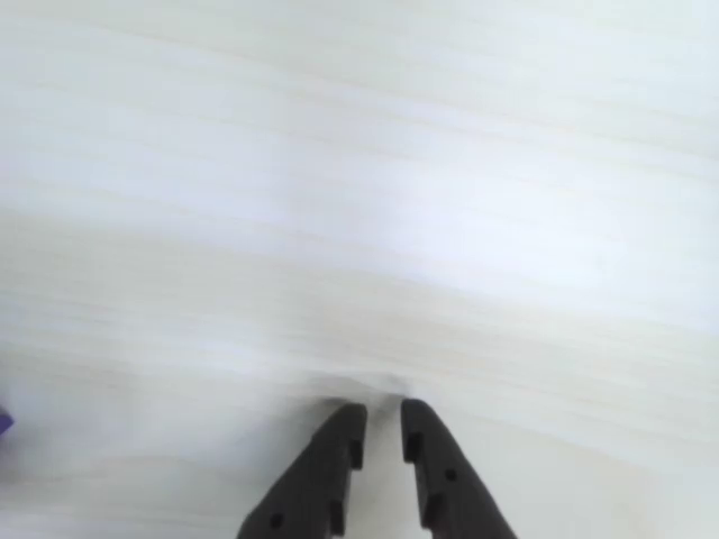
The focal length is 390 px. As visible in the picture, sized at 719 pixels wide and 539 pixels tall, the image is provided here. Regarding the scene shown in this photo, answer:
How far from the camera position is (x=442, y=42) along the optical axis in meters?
0.117

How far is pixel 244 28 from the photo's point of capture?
11.7cm

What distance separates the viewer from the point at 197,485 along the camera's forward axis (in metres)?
0.122

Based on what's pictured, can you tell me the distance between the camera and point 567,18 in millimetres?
118

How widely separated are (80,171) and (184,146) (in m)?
0.033

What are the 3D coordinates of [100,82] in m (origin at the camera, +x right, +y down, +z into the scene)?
(-0.069, -0.064, 0.118)

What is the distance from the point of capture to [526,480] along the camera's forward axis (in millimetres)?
124

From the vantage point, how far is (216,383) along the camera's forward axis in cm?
12.0

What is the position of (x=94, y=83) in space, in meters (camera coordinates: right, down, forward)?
(-0.071, -0.064, 0.118)

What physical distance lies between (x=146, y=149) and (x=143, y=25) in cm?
3.7

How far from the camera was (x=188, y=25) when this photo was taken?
0.385 feet

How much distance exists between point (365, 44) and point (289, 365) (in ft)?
0.329

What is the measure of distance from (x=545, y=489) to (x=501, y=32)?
14.2cm

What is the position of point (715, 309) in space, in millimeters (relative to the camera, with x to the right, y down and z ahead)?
(126, 5, 124)

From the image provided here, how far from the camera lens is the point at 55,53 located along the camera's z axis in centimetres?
11.7

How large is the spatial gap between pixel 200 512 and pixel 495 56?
16.7 centimetres

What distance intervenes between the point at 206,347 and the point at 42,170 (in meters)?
0.074

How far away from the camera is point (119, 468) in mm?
121
